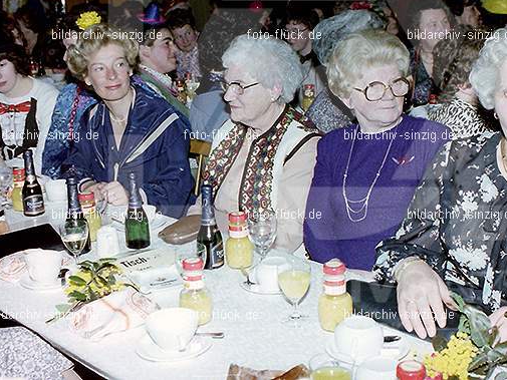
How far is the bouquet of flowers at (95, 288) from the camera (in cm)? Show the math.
Endpoints: (47, 322), (140, 289)
Real span ≈ 25.3 cm
Span in the image = √((140 − 47)² + (322 − 289)²) = 99 px
Focal length ≈ 710 px
Distance from the camera = focal length × real span ÷ span in the image = 710 × 25.3 ÷ 99 = 181.4 cm
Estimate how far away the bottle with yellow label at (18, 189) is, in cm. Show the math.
Endpoints: (18, 167), (16, 211)
Real span ≈ 17.6 cm
Span in the image = √((18 − 16)² + (211 − 167)²) = 44 px
Distance from the camera = focal length × real span ÷ span in the image = 710 × 17.6 ÷ 44 = 284.0 cm
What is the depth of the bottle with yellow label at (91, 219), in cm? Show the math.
Endpoints: (81, 192), (95, 241)
Real span ≈ 17.4 cm
Span in the image = √((95 − 81)² + (241 − 192)²) = 51 px
Distance from the camera = focal length × real span ÷ span in the image = 710 × 17.4 ÷ 51 = 242.2 cm
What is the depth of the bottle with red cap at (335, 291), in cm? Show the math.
Endpoints: (333, 258), (333, 332)
Real span ≈ 17.4 cm
Span in the image = 332 − 258 = 74 px
Distance from the camera = focal length × real span ÷ span in the image = 710 × 17.4 ÷ 74 = 166.9 cm
